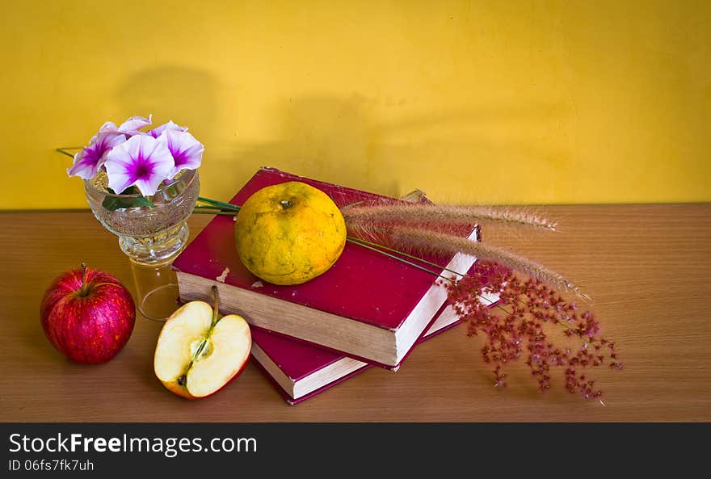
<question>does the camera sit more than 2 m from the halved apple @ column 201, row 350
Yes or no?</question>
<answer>No</answer>
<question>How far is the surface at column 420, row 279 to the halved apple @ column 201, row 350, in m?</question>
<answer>The distance of the surface at column 420, row 279 from the halved apple @ column 201, row 350 is about 0.171 m.</answer>
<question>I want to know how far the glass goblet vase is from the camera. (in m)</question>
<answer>Seen from the camera, the glass goblet vase lies at a depth of 0.983 m.</answer>
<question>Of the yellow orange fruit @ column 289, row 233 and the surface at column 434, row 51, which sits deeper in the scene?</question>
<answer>Ranking the yellow orange fruit @ column 289, row 233 and the surface at column 434, row 51 by depth, the farther comes out as the surface at column 434, row 51.</answer>
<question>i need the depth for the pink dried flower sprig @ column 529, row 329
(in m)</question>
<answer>The pink dried flower sprig @ column 529, row 329 appears at a camera distance of 0.928 m.</answer>
